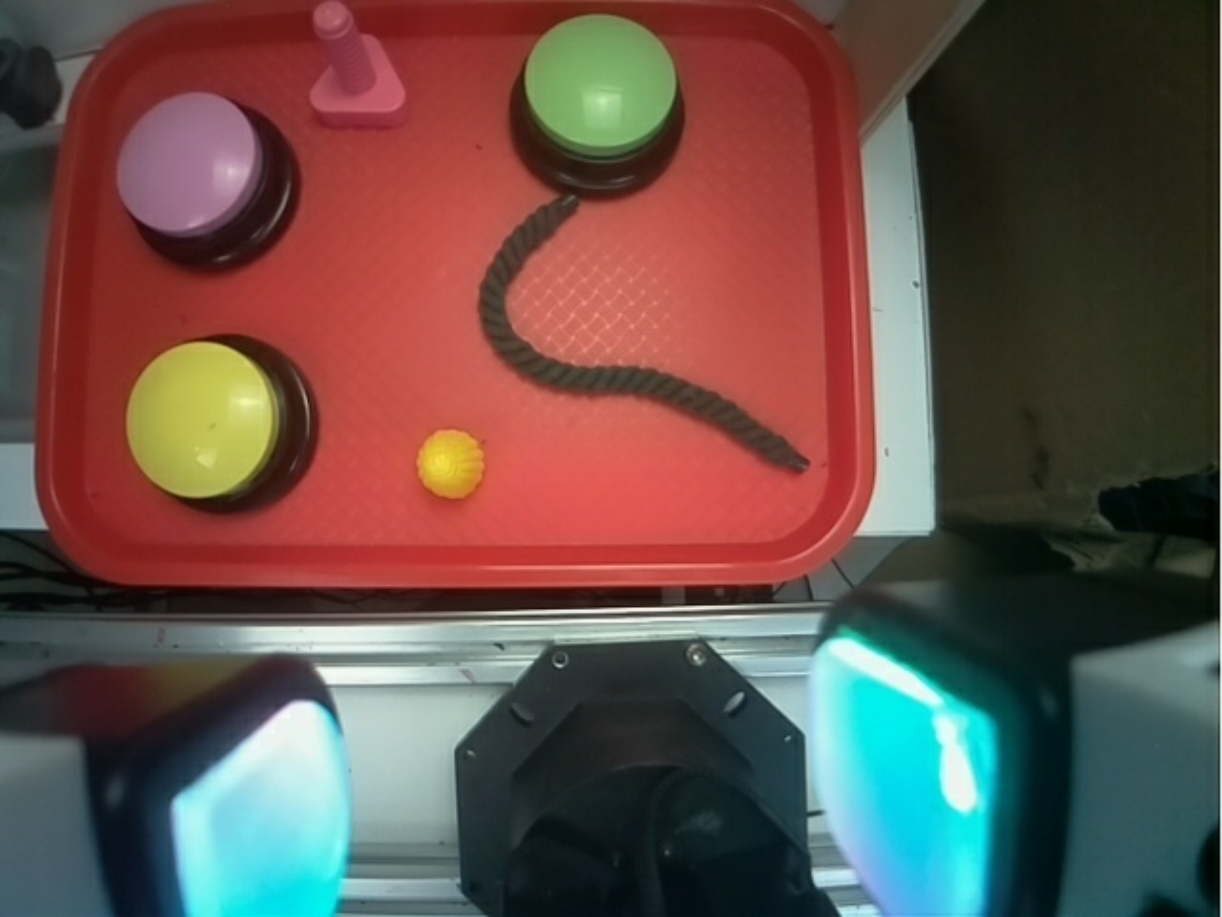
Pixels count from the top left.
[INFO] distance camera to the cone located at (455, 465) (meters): 0.270
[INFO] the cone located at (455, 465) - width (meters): 0.029
